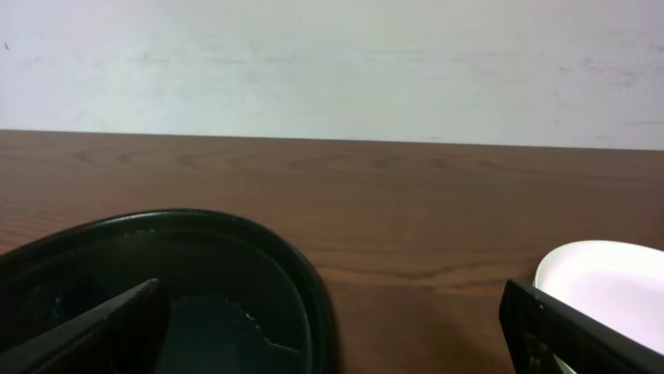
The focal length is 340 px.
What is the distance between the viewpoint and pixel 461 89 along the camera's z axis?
551mm

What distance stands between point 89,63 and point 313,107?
41.5 centimetres

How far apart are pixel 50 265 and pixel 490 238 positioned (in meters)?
0.47

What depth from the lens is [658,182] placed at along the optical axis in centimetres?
48.0

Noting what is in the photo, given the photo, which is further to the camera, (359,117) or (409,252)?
(359,117)

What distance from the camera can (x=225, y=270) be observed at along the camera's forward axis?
340mm

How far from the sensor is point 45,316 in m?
0.29

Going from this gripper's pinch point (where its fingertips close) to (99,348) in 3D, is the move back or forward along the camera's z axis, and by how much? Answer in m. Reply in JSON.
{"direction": "back", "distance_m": 0.026}

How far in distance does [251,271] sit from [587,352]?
30.8 centimetres

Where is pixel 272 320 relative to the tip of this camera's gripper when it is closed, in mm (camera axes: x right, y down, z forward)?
(-48, 80, 192)

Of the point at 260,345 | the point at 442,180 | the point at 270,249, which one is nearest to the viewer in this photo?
the point at 260,345

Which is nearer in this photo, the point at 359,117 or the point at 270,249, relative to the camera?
the point at 270,249

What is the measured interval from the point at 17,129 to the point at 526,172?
97.8 cm

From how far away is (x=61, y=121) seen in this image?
0.67 m

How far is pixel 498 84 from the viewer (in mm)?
542

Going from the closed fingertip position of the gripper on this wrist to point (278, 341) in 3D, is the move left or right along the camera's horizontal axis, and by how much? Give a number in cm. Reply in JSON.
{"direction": "left", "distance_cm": 4.0}

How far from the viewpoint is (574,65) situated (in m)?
0.52

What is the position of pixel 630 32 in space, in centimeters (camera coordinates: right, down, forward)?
(44.0, -22.3, 48.8)

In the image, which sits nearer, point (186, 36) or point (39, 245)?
point (39, 245)

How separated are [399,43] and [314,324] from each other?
0.44m

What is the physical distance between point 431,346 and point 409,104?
1.339 ft

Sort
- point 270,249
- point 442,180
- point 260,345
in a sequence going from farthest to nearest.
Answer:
point 442,180 → point 270,249 → point 260,345

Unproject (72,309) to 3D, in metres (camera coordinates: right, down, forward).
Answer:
(-0.231, 0.111, 0.300)

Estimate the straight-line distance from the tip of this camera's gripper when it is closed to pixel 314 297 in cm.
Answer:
21.2

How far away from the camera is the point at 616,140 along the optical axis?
22.15 inches

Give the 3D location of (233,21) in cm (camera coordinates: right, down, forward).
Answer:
(-15.2, -26.3, 53.6)

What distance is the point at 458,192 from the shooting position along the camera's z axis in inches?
18.29
